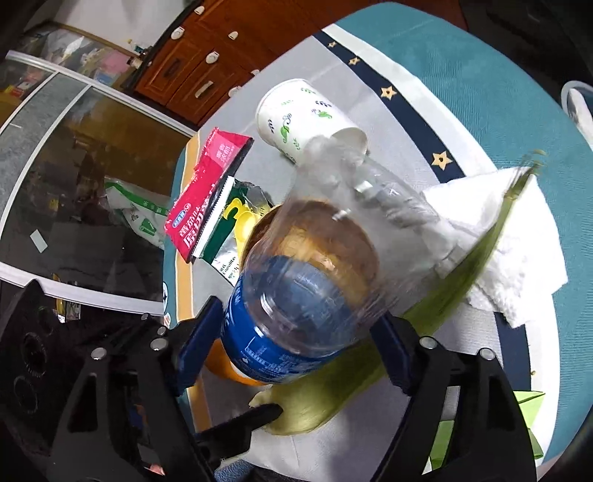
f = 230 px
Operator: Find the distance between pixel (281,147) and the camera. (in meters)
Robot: approx. 0.176 meters
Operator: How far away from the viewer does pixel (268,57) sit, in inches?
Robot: approx. 32.8 inches
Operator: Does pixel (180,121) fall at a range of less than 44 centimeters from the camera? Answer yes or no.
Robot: no
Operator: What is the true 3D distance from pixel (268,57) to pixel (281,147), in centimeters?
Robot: approx. 103.6 centimeters
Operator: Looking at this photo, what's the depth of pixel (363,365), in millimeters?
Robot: approx. 124 millimeters
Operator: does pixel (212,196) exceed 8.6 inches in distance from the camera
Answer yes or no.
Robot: yes
